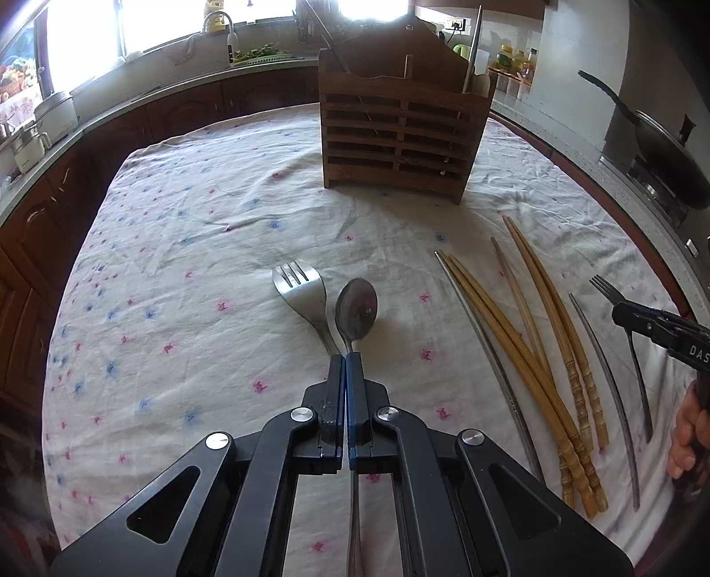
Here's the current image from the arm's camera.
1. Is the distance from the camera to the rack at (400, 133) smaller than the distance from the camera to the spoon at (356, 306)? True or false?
False.
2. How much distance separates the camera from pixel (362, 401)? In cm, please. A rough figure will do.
9 cm.
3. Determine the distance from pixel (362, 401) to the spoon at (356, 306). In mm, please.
71 mm.
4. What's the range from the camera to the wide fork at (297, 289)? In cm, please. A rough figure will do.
17 cm.
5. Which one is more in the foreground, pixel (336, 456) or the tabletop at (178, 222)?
Pixel (336, 456).
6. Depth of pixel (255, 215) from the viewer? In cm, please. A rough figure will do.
23 cm.
